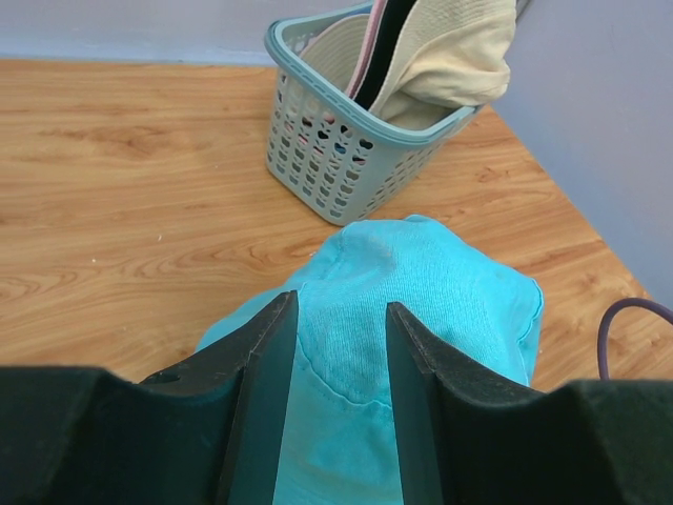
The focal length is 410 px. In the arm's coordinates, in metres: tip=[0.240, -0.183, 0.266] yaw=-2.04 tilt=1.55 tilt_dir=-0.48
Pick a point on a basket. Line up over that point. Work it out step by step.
Basket: pixel (344, 160)
Going straight down, the gripper lands at: (312, 352)
Error right in the image: about 0.039 m
Error up in the image: about 0.259 m
Image right, in the arm's axes = (cos(yaw), sin(yaw)) = (cos(-2.04), sin(-2.04)) = (-0.452, -0.892)
Image up, in the arm's axes = (-sin(yaw), cos(yaw)) = (0.892, -0.452)
Move = error right * image right + error up * image up = 0.039 * (-0.452, -0.892) + 0.259 * (0.892, -0.452) = (0.213, -0.152) m
Target = tip + move = (0.240, -0.183) + (0.213, -0.152) = (0.453, -0.335) m
Distance to move = sqrt(0.213^2 + (-0.152)^2) = 0.262 m
Lined up before moving (within 0.02 m)? 0.262 >= 0.02, so no
